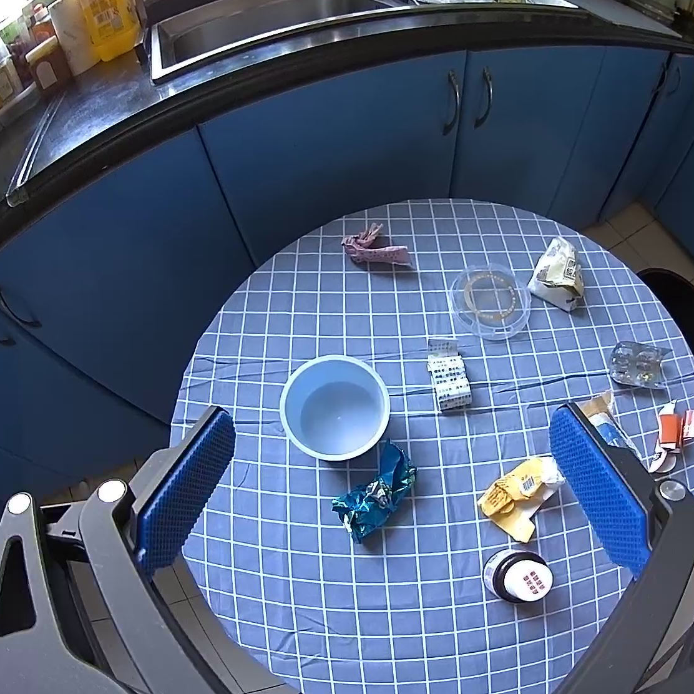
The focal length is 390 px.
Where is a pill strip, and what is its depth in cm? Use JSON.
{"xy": [450, 384], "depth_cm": 33.2}
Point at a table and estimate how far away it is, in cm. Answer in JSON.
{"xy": [281, 611], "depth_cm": 23.9}
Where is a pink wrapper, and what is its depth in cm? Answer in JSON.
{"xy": [375, 253], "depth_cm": 39.4}
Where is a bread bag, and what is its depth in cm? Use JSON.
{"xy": [559, 274], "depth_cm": 38.0}
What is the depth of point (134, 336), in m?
0.523
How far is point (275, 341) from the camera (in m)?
0.370
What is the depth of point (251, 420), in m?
0.328
